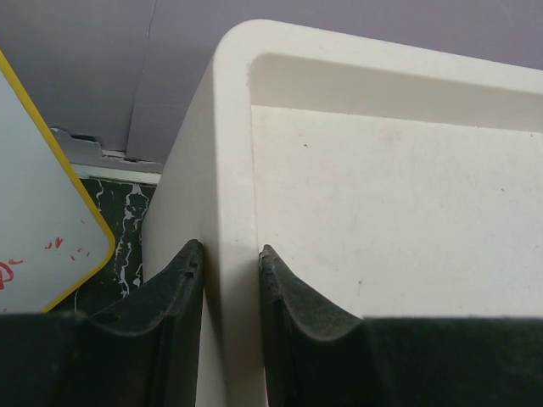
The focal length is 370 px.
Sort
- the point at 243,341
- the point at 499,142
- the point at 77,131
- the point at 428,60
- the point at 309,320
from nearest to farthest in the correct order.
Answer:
the point at 309,320 → the point at 243,341 → the point at 428,60 → the point at 499,142 → the point at 77,131

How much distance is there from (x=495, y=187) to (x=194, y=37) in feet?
0.72

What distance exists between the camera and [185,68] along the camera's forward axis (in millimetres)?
285

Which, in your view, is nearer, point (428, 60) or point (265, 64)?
point (265, 64)

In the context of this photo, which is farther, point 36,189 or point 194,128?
point 36,189

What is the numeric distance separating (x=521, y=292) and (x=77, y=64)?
0.34m

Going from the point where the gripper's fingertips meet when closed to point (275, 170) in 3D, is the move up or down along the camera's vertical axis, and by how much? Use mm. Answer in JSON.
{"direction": "up", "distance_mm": 35}

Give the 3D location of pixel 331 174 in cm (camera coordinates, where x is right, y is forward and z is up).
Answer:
(2.9, 18.5, 1.4)

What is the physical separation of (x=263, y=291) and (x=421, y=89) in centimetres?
13.1

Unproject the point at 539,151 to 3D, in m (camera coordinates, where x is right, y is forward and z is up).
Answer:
(0.169, 0.247, 0.033)

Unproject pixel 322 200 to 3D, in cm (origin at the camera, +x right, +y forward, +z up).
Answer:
(2.4, 18.1, 0.1)

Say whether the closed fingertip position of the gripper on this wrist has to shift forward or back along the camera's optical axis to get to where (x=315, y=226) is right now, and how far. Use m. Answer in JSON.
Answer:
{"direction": "forward", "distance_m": 0.028}

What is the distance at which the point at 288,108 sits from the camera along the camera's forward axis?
0.594 feet

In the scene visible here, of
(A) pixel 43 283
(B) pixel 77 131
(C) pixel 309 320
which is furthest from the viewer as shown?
(B) pixel 77 131

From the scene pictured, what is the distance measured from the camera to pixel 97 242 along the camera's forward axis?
0.32m

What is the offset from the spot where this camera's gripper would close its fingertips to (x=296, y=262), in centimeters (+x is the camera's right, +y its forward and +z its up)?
(2.7, 2.1, -0.8)

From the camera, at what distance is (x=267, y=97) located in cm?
17.0

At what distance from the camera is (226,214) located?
0.12m

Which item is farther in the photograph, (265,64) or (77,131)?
(77,131)

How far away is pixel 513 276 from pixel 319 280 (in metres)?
0.12

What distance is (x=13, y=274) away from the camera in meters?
0.26

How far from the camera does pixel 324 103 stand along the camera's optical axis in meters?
0.18

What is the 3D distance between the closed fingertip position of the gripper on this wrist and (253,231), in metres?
0.03

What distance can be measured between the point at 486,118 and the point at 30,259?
32.9cm

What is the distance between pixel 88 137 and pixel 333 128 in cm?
28.0

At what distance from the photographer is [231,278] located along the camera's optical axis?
0.11m

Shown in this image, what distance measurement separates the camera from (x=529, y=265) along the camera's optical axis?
0.22m
